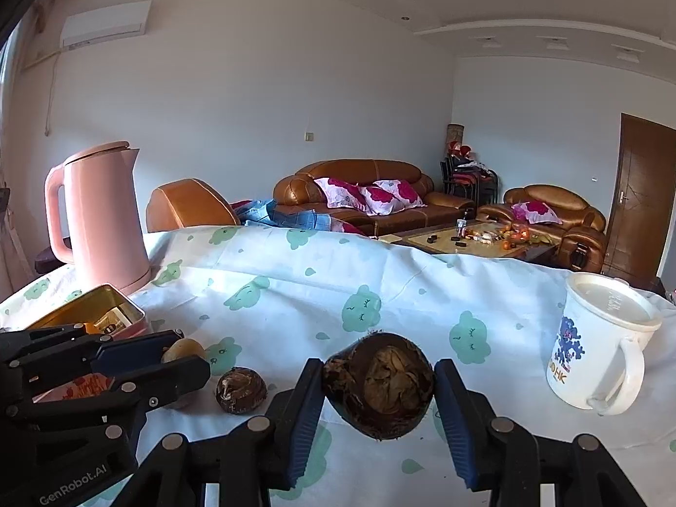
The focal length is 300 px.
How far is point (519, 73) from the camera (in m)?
3.084
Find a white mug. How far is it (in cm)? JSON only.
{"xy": [608, 322], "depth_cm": 16.7}
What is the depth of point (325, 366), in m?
0.113
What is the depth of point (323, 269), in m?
0.366
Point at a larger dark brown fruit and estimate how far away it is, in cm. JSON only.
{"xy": [378, 383], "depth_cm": 10.5}
